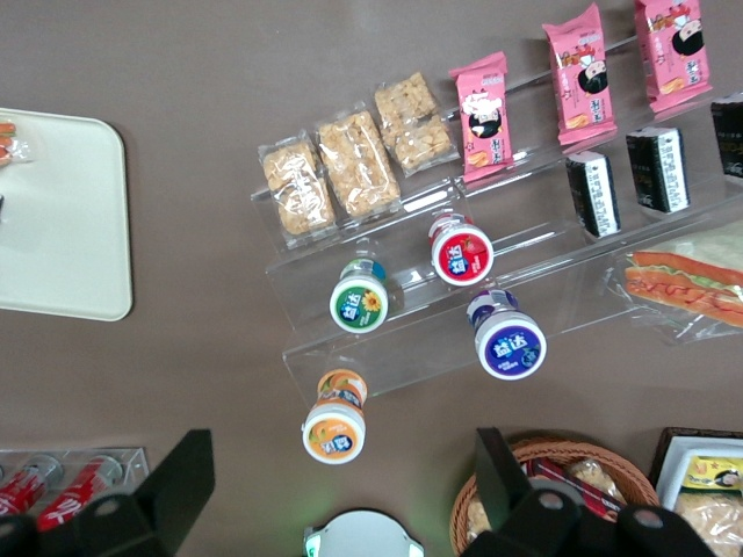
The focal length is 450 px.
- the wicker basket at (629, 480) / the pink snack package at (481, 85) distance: 55.6 cm.
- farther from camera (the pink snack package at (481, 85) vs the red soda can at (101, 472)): The red soda can.
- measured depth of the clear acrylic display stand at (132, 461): 67.4 cm.
